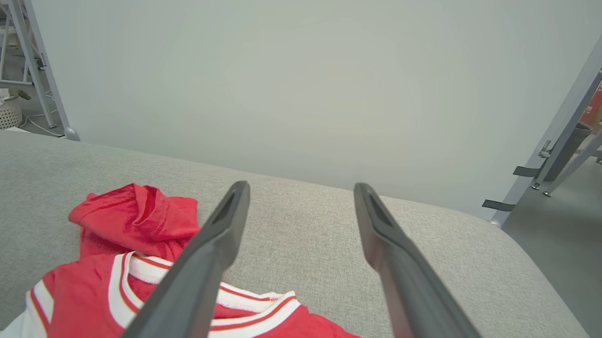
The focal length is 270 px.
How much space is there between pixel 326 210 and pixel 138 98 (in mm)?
570

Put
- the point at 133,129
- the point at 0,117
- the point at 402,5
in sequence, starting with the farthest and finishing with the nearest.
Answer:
the point at 0,117, the point at 133,129, the point at 402,5

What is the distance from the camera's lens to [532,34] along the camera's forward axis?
0.426 m

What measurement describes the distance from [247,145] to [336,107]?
23.7 centimetres

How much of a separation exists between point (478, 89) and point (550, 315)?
0.372 meters

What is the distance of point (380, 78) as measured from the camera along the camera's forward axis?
51.2 centimetres

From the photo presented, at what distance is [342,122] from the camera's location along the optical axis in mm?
571

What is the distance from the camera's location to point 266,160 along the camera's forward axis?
0.658m

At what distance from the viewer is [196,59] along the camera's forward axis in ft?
1.853

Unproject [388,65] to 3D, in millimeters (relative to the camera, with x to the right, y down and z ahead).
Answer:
(164, -195, 497)

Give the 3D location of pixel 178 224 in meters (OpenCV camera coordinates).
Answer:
(-0.118, 0.054, 0.251)

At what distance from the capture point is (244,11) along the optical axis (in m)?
0.497

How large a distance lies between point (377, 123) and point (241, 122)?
0.308m

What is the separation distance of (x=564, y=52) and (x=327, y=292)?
0.548m

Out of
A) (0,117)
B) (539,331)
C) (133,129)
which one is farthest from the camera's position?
(0,117)

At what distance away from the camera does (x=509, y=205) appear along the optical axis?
0.592 metres

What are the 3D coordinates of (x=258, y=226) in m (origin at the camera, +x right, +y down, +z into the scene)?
(-0.053, 0.071, 0.325)

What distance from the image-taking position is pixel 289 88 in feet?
1.824

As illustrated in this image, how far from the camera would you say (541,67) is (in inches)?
17.67

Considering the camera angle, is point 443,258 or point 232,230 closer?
point 232,230

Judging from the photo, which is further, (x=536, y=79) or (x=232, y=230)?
(x=536, y=79)

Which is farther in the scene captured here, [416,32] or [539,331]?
[416,32]

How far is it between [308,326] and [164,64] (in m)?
0.613
